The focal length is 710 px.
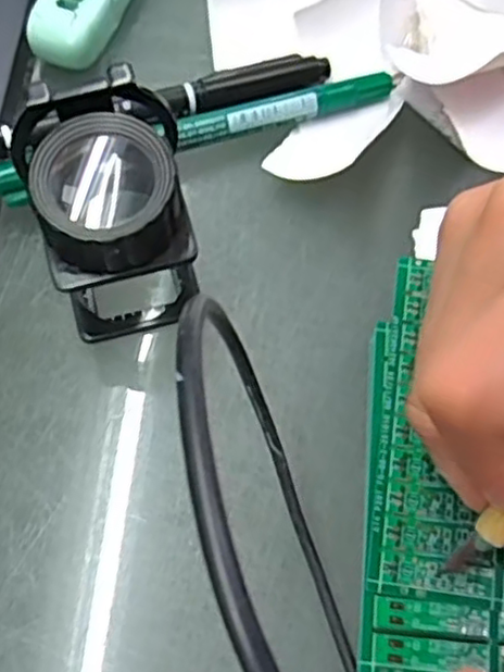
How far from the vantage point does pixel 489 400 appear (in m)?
0.137

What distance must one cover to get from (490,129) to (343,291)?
0.063 metres

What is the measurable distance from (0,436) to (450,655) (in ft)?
0.474

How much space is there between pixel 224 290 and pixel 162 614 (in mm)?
104

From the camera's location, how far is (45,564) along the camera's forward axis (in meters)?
0.195

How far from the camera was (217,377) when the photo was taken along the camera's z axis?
0.732ft

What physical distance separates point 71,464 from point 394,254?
125 mm

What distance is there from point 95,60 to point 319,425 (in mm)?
157

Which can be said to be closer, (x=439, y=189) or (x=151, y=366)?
(x=151, y=366)

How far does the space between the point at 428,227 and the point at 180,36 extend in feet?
0.403

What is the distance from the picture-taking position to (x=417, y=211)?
24.9 centimetres

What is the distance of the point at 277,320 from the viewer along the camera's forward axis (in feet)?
0.758

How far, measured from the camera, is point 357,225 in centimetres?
25.1

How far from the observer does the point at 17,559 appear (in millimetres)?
196

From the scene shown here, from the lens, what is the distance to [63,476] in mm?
209

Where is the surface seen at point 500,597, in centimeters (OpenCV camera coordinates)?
(6.7, 7.1, 18.5)

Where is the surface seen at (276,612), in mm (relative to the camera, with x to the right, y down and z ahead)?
(7, 78, 191)

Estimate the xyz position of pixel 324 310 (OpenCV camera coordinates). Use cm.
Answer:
(2.3, -0.6, 23.3)

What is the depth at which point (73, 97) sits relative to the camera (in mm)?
201
